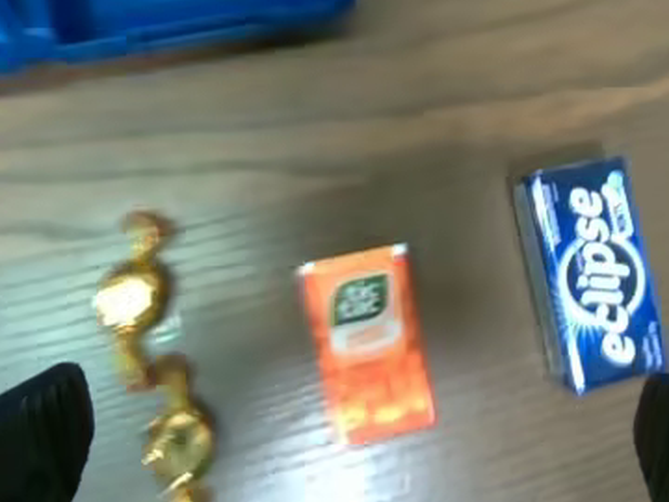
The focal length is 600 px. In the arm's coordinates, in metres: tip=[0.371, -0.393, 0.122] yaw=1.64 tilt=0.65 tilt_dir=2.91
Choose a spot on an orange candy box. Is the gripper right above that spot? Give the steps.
Orange candy box: pixel (368, 341)
Going straight down, the gripper lands at: (296, 334)
Offset right in the picture ≈ 0.023 m
Offset up in the picture ≈ -0.001 m
Picture right, in the arm's axes = (cos(yaw), sin(yaw)) = (cos(1.64), sin(1.64)) = (-0.069, 0.998)
Picture up, in the arm's axes = (-sin(yaw), cos(yaw)) = (-0.998, -0.069)
Move = offset right × picture right + offset up × picture up = 0.023 × (-0.069, 0.998) + (-0.001) × (-0.998, -0.069) = (-0.001, 0.023) m
Goal = tip + move = (0.371, -0.393) + (-0.001, 0.023) = (0.370, -0.370) m
Distance to move = √((-0.001)² + 0.023²) = 0.023 m
Lined up (within 0.02 m)? 0.023 ≥ 0.02, so no
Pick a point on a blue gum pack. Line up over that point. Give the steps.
Blue gum pack: pixel (591, 277)
Going straight down, the gripper lands at: (296, 334)
Offset right in the picture ≈ 0.099 m
Offset up in the picture ≈ 0.022 m
Picture right, in the arm's axes = (cos(yaw), sin(yaw)) = (cos(1.64), sin(1.64)) = (-0.069, 0.998)
Picture up, in the arm's axes = (-sin(yaw), cos(yaw)) = (-0.998, -0.069)
Move = offset right × picture right + offset up × picture up = 0.099 × (-0.069, 0.998) + 0.022 × (-0.998, -0.069) = (-0.029, 0.097) m
Goal = tip + move = (0.371, -0.393) + (-0.029, 0.097) = (0.342, -0.296) m
Distance to move = √((-0.029)² + 0.097²) = 0.101 m
Lined up before the move (within 0.02 m)? 0.101 ≥ 0.02, so no
